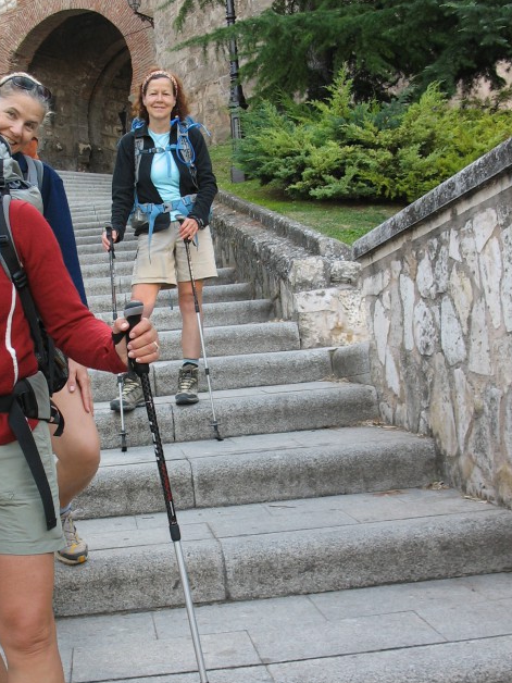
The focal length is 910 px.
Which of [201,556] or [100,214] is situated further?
[100,214]

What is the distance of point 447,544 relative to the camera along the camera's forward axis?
3.47m

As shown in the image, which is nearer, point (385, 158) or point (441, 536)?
point (441, 536)

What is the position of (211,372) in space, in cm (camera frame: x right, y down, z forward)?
(-27, 19, 556)

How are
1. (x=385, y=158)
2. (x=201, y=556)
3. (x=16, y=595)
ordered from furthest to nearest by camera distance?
(x=385, y=158), (x=201, y=556), (x=16, y=595)

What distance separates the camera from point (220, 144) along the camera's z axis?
17.7 m

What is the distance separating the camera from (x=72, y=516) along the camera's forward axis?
3.89m

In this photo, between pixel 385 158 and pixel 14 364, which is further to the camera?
pixel 385 158

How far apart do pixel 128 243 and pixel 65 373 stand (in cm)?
714

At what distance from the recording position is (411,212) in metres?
4.55

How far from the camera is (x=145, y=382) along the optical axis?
237cm

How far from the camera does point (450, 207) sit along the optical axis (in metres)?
4.13

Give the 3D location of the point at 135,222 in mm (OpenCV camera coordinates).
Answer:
(-717, -702, 5453)

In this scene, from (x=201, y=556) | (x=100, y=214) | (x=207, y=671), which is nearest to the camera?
(x=207, y=671)

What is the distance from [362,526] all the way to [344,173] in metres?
5.45

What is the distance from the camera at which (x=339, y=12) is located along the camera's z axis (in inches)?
363

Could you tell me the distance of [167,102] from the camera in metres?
5.22

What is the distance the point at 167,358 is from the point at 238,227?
248 cm

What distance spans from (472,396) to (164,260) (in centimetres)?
216

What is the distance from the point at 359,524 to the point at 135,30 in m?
18.9

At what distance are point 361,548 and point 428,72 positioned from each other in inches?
257

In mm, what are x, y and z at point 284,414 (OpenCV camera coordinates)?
(152, 400, 4960)

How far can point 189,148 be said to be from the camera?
5361 millimetres
